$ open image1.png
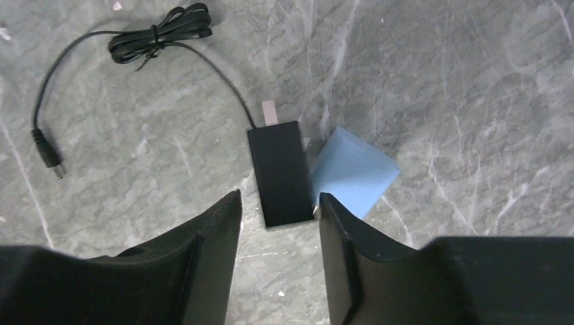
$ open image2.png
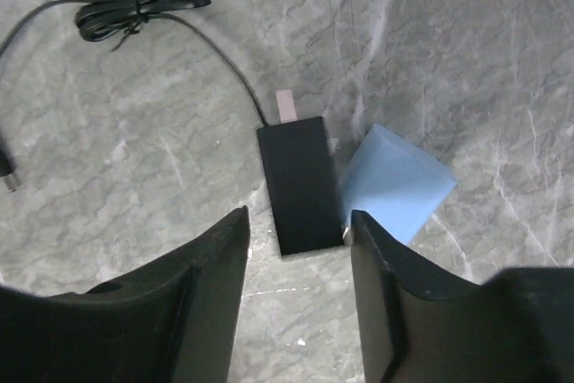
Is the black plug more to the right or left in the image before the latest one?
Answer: Left
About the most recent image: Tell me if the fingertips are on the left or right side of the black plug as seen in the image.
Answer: Right
